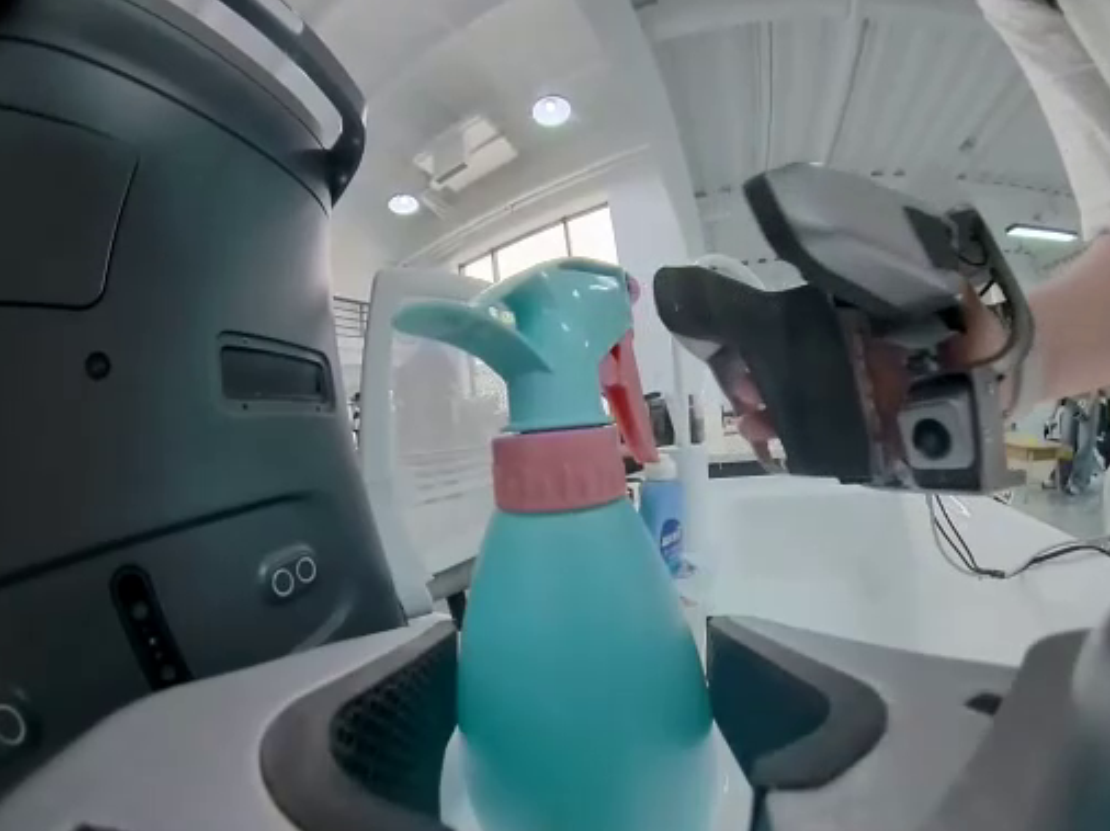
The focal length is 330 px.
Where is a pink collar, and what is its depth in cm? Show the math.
Position in the image: (556, 472)
Endpoints: (494, 476), (621, 466)
Size in the image = sqrt((621 - 494)^2 + (476 - 466)^2) = 127 px
True size ≈ 3.4 cm
Distance from the camera = focal length * true size / size in the image = 330 * 3.4 / 127 = 8.8 cm
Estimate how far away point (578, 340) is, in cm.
8.5
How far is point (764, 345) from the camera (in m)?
0.106
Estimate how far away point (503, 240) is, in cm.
497.5
